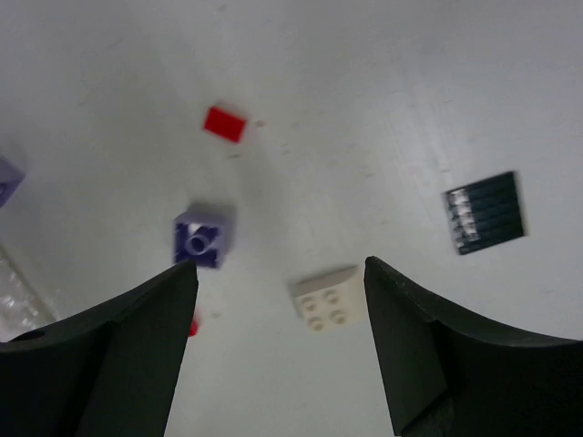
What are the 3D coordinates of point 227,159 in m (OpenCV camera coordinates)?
(-0.044, -0.040, 0.238)

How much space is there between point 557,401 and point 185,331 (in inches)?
4.50

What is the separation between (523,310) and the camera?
269 mm

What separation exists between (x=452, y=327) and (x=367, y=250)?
0.593 feet

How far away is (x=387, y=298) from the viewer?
0.371 ft

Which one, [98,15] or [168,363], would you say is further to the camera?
[98,15]

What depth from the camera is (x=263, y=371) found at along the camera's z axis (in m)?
0.284

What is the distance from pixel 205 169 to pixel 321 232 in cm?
8.9

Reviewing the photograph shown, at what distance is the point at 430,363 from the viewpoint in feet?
0.260

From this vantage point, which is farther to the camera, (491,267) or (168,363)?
(491,267)

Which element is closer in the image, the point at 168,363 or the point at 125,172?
the point at 168,363

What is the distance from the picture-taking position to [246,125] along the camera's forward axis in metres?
0.229

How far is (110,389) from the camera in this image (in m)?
0.079

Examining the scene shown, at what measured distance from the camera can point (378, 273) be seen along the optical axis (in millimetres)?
126

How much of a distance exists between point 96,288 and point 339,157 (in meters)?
0.200

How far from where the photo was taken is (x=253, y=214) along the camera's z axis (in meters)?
0.248

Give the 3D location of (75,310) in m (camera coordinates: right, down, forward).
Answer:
(-0.164, 0.068, 0.268)
